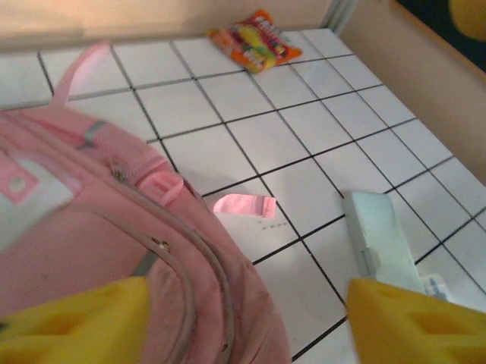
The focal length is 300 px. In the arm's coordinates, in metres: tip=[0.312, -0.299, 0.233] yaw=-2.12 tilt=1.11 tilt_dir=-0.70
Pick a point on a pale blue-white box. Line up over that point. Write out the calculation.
Pale blue-white box: pixel (376, 238)
Going straight down, the gripper lands at: (181, 351)
Error right in the picture ≈ 0.229 m
Error up in the picture ≈ 0.135 m
Picture right, in the arm's axes = (cos(yaw), sin(yaw)) = (cos(-2.12), sin(-2.12)) = (-0.522, -0.853)
Picture up, in the arm's axes = (-sin(yaw), cos(yaw)) = (0.853, -0.522)
Move = error right × picture right + error up × picture up = 0.229 × (-0.522, -0.853) + 0.135 × (0.853, -0.522) = (-0.004, -0.266) m
New position = tip + move = (0.312, -0.299) + (-0.004, -0.266) = (0.308, -0.565) m
Distance to move = √((-0.004)² + (-0.266)²) = 0.266 m
Lined up already (within 0.02 m)? 0.266 ≥ 0.02, so no
